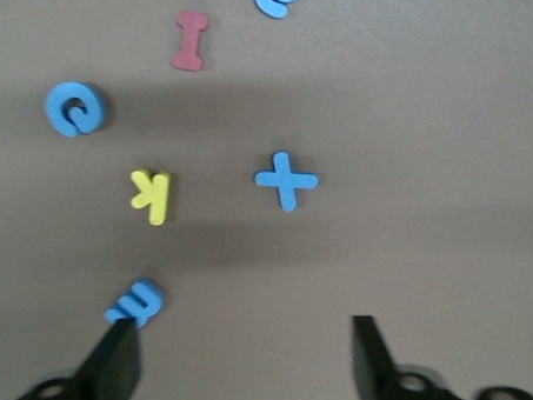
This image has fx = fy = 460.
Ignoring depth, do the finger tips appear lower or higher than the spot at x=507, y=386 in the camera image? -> In the camera image, the finger tips appear higher than the spot at x=507, y=386.
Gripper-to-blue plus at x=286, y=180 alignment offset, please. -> Correction is 19 mm right and 37 mm up.
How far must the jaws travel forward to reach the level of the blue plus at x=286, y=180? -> 122 mm in the pointing direction.
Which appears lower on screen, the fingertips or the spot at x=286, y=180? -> In the picture, the fingertips appear lower than the spot at x=286, y=180.
